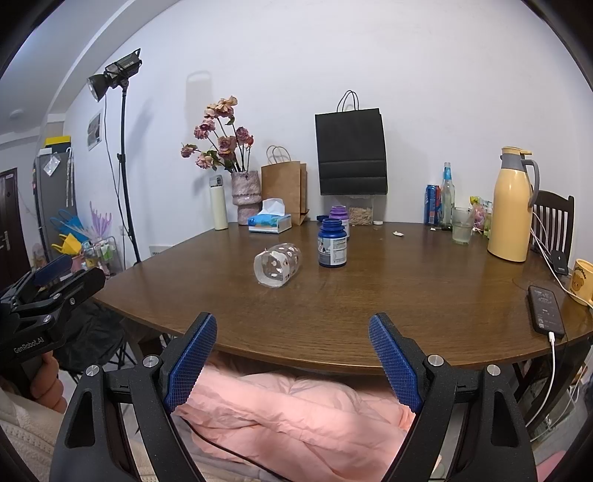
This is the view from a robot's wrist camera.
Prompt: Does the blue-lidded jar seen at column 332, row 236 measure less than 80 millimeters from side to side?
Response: yes

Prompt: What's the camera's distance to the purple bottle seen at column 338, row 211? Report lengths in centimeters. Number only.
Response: 64.2

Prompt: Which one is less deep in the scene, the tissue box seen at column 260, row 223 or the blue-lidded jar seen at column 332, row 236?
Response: blue-lidded jar

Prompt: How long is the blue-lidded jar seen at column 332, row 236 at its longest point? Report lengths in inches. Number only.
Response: 4.0

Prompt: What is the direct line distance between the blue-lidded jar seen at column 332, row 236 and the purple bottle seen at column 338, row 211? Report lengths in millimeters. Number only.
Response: 209

